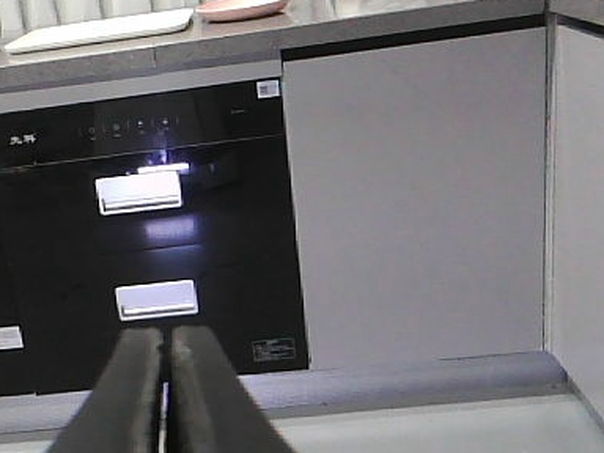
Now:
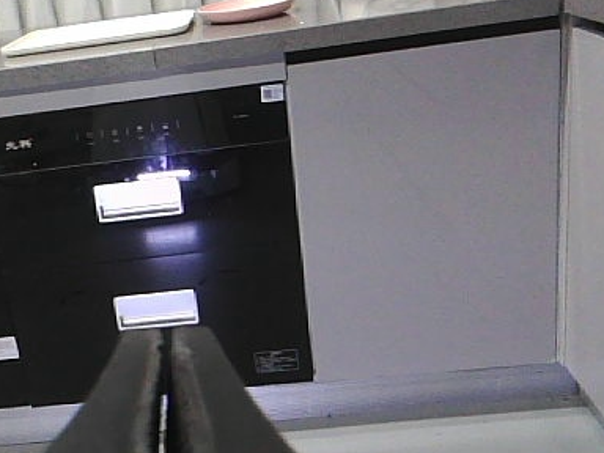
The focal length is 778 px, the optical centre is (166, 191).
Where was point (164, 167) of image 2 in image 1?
[164, 161]
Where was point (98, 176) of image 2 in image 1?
[99, 170]
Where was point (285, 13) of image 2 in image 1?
[281, 12]
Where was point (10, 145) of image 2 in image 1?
[14, 139]
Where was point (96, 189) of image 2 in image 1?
[98, 182]
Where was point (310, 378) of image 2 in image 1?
[306, 366]
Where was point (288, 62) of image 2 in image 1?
[284, 58]
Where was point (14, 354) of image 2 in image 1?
[19, 343]
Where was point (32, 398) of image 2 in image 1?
[36, 386]
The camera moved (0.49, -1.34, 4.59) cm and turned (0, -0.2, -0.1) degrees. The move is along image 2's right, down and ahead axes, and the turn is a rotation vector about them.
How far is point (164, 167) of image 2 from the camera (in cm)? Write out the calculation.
Same point in image 1: (164, 161)
Lens distortion: small
Corrected for the turn = (164, 161) rotated by (0, 0.2, 0.1) degrees = (167, 161)
Disparity in y = 161 - 167 = -6 px, too small to triangulate
Depth ≈ 145.1 cm
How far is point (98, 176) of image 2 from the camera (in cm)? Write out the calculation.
Same point in image 1: (99, 170)
Lens distortion: small
Corrected for the turn = (99, 170) rotated by (0, 0.2, 0.1) degrees = (102, 170)
Disparity in y = 170 - 176 = -6 px, too small to triangulate
Depth ≈ 146.5 cm
